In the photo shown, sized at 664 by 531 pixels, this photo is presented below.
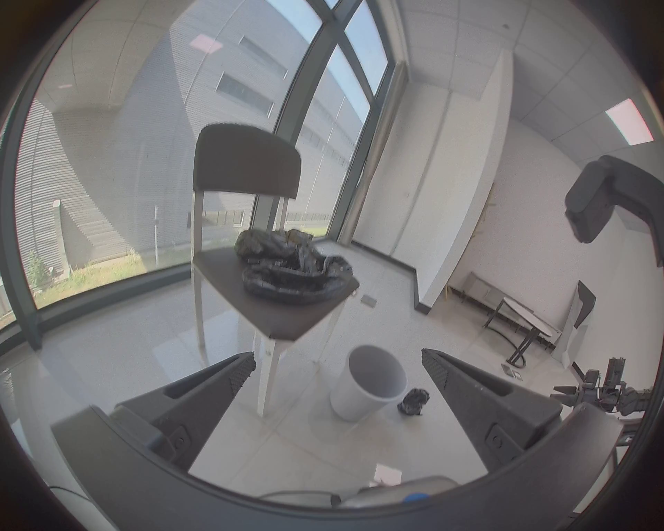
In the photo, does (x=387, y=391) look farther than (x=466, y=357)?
No

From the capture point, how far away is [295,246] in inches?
18.65

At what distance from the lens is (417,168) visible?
2218 mm

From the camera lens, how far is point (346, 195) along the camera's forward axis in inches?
94.88

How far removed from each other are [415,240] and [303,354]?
2346 mm

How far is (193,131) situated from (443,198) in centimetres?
274.8

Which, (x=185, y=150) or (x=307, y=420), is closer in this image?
(x=307, y=420)

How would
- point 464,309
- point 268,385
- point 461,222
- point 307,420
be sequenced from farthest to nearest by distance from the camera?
point 464,309 → point 461,222 → point 307,420 → point 268,385

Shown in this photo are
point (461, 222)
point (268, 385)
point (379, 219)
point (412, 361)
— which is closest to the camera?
point (268, 385)

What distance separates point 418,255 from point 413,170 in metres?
1.27

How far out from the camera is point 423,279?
1.77m

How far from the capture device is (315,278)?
1.295 ft

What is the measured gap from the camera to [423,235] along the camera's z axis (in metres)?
2.42

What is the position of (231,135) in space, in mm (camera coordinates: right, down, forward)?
(-258, -337, 357)

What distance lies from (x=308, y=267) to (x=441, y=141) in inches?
110.92

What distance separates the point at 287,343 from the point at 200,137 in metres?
0.51

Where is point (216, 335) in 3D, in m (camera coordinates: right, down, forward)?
(-0.495, 0.298, 0.655)

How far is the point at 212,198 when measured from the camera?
89.1 centimetres

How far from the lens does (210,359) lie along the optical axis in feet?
1.81

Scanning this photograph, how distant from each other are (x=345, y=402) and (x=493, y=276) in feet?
9.20

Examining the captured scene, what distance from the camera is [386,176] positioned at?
242.4 centimetres

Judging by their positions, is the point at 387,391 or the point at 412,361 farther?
the point at 412,361

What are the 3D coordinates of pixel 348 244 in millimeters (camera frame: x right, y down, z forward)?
(244, -322, 2618)
